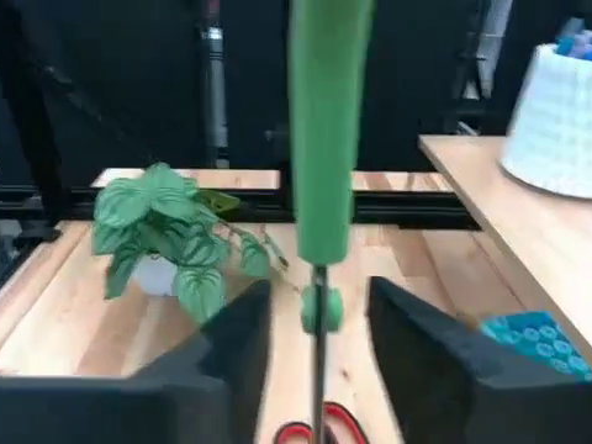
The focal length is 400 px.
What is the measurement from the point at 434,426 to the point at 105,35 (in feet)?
4.833

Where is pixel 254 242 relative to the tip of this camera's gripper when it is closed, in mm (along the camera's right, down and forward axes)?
(-54, 4, 345)

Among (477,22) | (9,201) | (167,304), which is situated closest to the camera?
(167,304)

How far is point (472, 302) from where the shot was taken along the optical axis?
481 millimetres

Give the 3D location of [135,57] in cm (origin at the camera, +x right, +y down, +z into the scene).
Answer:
(-52.6, -53.8, 128.3)

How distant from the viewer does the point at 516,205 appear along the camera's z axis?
38.5 centimetres

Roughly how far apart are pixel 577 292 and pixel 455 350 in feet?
0.891

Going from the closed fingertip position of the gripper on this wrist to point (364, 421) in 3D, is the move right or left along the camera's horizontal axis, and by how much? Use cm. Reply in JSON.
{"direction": "right", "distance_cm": 5.3}

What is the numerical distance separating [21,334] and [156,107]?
43.78 inches

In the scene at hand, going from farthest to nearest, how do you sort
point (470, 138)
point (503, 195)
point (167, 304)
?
point (470, 138) → point (167, 304) → point (503, 195)

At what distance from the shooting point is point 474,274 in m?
0.528

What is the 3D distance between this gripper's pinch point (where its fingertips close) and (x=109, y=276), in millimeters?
329

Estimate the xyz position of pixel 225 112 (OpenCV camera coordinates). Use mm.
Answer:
(-247, -379, 1381)

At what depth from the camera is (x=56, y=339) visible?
0.406 meters

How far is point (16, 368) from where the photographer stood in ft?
1.231

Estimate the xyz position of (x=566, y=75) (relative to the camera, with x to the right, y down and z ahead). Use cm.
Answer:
(24.2, -13.1, 36.6)

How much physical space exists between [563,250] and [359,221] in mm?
320

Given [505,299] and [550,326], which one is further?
[505,299]

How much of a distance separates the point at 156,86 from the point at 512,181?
1.222 meters

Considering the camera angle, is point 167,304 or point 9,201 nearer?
point 167,304

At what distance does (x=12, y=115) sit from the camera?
0.506 meters

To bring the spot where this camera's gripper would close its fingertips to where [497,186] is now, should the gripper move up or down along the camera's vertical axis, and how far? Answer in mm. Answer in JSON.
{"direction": "up", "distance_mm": 55}

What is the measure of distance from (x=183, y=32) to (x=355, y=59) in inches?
53.77

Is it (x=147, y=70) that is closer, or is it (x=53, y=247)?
(x=53, y=247)

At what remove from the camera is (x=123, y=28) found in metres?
1.238

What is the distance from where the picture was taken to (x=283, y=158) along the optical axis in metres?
0.543

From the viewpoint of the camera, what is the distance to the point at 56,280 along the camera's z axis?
483 millimetres
